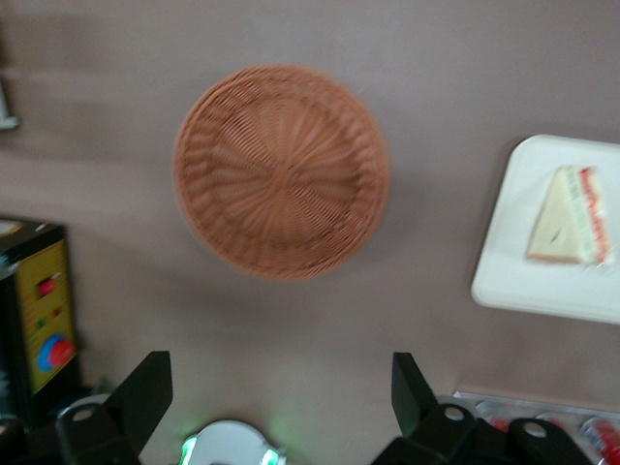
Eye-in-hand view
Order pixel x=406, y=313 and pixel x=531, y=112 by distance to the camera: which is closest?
Pixel x=531, y=112.
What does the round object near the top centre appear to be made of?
It appears to be made of woven wicker or a similar material.
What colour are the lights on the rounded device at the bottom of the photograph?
The lights are green.
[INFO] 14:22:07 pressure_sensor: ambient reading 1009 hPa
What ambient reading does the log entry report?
1009 hPa
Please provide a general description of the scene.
The photograph looks down on a plain greyish surface holding a round woven basket and a pale tray with a wrapped, wedge-shaped item that resembles a sandwich. A black and yellow box with a red button is at the left, and the dark fingers of a gripper appear along the lower edge. A white, rounded device with green lights is partly visible between the fingers.
